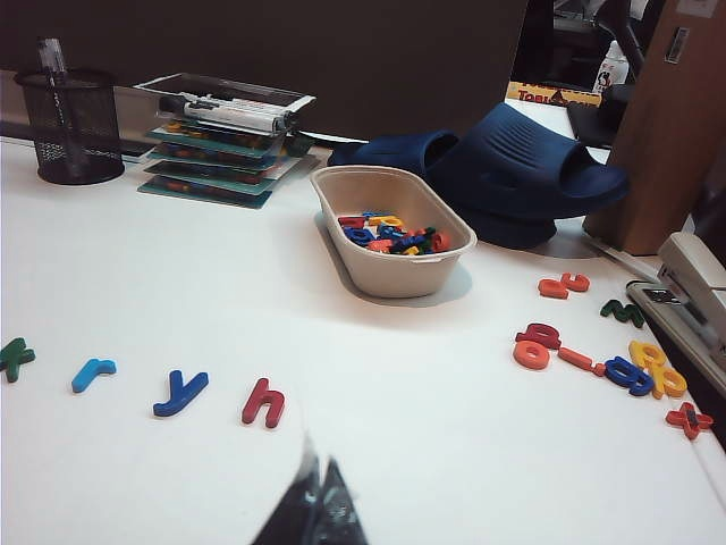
So is the stapler near 691,290 left of the fingers, or right of them? -> right
How far forward of the tool tip is the stapler near 691,290, along the tool axis in m? Roughly is fine. -> 0.27 m
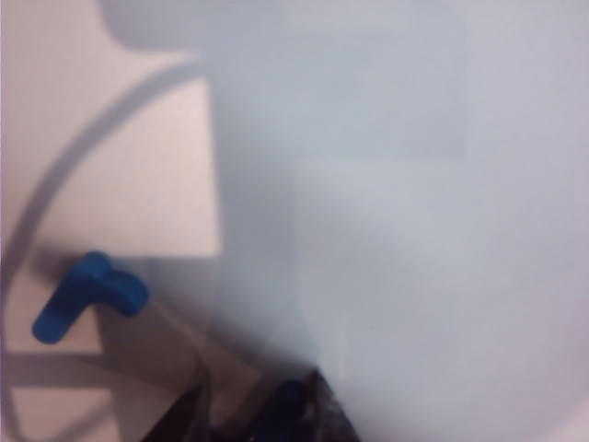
So is the light blue letter near 87,295 left of the fingers, or right of them? -> left
